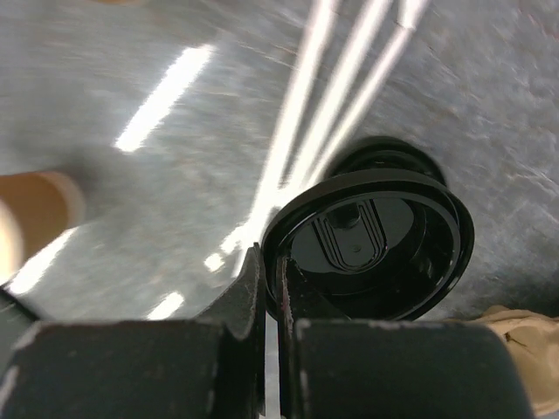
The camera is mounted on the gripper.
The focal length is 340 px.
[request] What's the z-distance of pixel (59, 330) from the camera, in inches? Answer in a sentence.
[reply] I'd say 1.3 inches.
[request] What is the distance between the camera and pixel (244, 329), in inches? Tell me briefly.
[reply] About 2.7 inches from the camera.
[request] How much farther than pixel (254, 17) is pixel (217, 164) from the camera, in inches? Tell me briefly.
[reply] 1.6 inches more distance.
